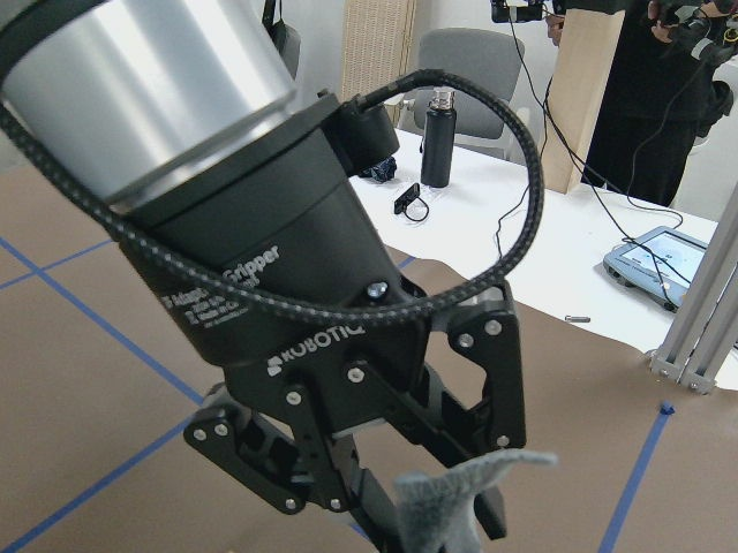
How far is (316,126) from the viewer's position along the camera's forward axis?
0.593ft

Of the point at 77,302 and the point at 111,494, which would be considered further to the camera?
the point at 77,302

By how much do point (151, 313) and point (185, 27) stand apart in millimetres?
632

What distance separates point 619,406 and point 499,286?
1.662 feet

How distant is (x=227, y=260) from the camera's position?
173mm

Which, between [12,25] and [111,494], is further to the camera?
[111,494]

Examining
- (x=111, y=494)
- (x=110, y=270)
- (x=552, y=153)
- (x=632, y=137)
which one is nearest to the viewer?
(x=111, y=494)

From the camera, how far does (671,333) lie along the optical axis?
61.4 cm

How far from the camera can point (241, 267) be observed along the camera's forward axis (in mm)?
174

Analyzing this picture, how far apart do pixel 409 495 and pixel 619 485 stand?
1.422 ft

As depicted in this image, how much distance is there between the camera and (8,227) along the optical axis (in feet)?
2.94

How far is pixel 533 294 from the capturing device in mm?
954

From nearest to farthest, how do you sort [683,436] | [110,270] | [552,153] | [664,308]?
1. [683,436]
2. [110,270]
3. [664,308]
4. [552,153]

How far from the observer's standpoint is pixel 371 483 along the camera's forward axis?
0.780 ft

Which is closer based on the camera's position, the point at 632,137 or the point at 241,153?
the point at 241,153

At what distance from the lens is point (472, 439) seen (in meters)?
0.20

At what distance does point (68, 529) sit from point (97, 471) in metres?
0.06

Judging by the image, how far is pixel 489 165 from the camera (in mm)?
1411

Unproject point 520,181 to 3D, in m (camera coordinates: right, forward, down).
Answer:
(0.376, 1.335, -0.234)

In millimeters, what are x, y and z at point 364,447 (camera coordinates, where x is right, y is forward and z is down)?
(-6, 553, 180)

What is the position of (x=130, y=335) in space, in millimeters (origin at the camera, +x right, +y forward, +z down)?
(-307, 684, 78)

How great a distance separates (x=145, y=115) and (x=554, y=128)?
1208 mm
